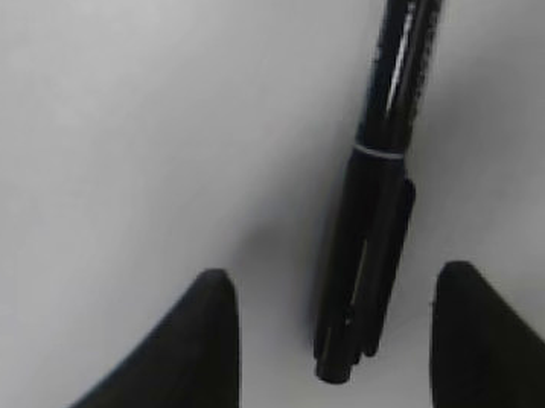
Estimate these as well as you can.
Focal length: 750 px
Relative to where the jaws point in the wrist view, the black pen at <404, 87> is 3.3 cm up.
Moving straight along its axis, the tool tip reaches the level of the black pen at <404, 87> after 1.9 cm.
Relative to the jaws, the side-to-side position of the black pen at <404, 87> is 1.1 cm to the right.
